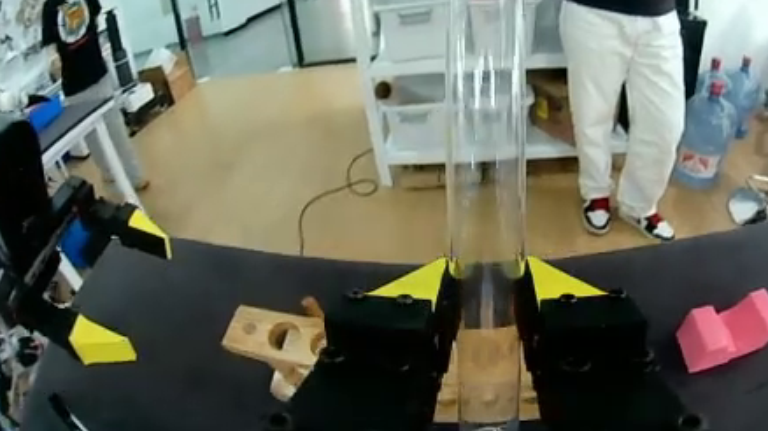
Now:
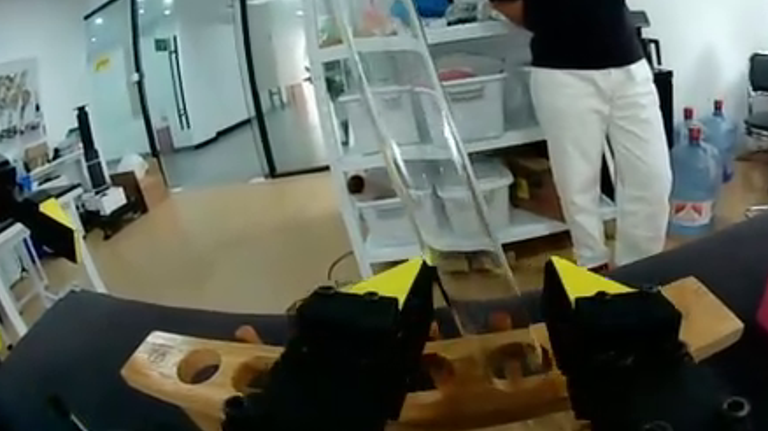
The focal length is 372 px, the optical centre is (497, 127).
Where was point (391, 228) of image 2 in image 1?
[412, 133]
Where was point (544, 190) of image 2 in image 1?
[562, 113]
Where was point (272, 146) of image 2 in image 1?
[302, 34]
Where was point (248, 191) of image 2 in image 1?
[275, 81]
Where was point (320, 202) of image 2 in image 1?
[345, 95]
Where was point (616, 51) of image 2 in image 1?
[647, 2]
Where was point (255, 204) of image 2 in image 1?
[281, 94]
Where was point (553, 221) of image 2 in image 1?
[565, 145]
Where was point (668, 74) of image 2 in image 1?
[702, 23]
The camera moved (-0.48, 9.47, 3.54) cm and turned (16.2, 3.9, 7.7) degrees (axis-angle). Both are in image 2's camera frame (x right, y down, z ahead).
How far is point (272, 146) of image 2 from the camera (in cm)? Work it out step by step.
In image 1: (302, 34)
Lens distortion: too large to triangulate
Depth ~ 303.5 cm
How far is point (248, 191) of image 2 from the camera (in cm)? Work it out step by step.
In image 1: (275, 81)
Lens distortion: too large to triangulate
Depth ~ 269.8 cm
